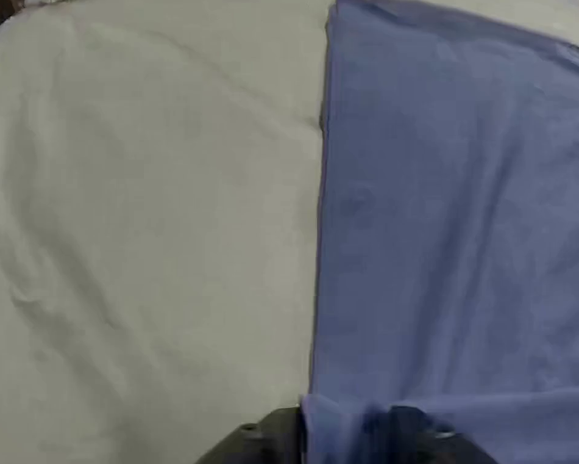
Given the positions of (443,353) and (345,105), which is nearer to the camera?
(443,353)

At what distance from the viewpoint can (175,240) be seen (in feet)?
0.561

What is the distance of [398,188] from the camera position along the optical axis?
18.0cm

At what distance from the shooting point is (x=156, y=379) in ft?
0.441

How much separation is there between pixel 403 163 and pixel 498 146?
0.240 feet

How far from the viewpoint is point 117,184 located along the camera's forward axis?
0.196m

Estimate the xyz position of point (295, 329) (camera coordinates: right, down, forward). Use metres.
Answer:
(0.002, 0.041, 0.144)

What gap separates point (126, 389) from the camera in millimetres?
133

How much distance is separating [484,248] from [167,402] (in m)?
0.167

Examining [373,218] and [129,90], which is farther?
[129,90]

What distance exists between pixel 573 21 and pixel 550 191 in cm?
59.6

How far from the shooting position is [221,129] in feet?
0.706

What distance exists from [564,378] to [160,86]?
331 mm

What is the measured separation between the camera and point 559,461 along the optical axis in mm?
110

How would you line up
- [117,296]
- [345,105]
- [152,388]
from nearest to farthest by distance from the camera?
1. [152,388]
2. [117,296]
3. [345,105]

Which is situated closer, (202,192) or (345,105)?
(202,192)

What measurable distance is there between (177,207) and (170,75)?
0.143m

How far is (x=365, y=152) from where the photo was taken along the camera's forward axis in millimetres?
197

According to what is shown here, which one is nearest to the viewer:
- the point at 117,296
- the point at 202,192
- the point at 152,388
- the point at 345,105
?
the point at 152,388

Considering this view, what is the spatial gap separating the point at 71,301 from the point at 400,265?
166mm

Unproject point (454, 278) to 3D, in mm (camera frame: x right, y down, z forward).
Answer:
(78, 21, 150)

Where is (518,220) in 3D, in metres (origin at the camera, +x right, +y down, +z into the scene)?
(0.128, -0.008, 0.167)

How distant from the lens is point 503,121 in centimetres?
20.9
